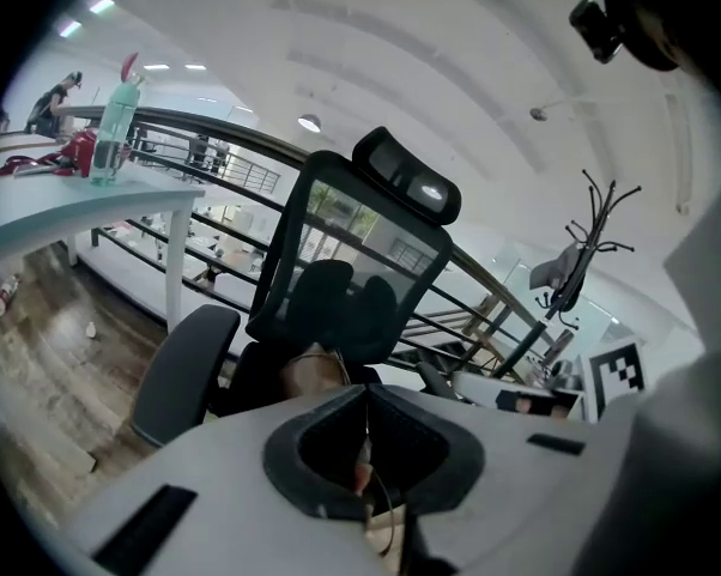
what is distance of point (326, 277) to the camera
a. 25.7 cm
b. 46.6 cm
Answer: b. 46.6 cm
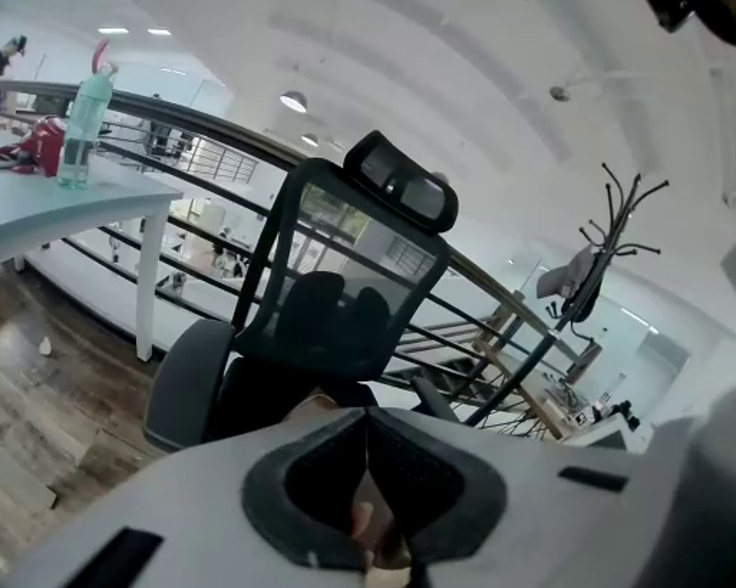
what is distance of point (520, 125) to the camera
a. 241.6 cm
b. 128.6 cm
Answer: a. 241.6 cm
